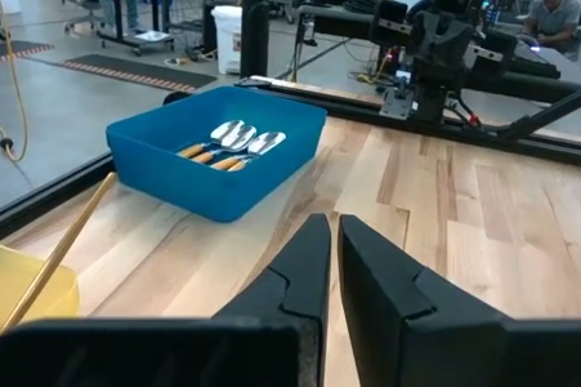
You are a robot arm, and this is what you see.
Operator: Tell me the horizontal and vertical moves to align the end effector with the slim gold shaft at pixel (53, 262).
A) right: 16.4 centimeters, then down: 9.6 centimeters B) left: 16.4 centimeters, then down: 9.6 centimeters C) right: 16.4 centimeters, then up: 9.6 centimeters D) left: 16.4 centimeters, then up: 9.6 centimeters
Robot: B)
Operator: how far do the fingers have to go forward to get to the slim gold shaft at pixel (53, 262)
A) 5.9 centimeters B) 58.8 centimeters C) 27.3 centimeters D) 12.7 centimeters
Robot: D)
